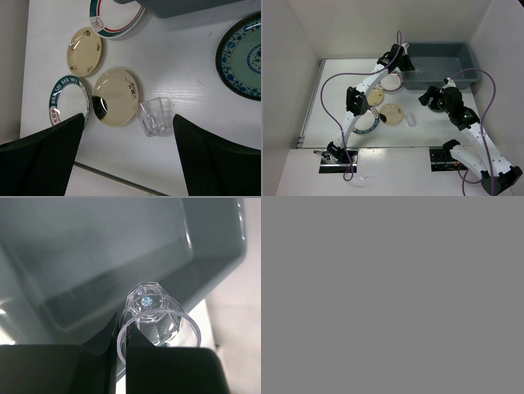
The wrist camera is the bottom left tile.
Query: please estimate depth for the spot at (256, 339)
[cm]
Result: 54.1
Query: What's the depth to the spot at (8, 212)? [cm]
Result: 22.1
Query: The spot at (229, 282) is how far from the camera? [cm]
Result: 51.4
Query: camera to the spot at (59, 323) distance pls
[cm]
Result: 26.8
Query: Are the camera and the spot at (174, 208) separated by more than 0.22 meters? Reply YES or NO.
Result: YES
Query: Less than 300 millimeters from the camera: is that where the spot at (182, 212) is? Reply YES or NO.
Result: NO
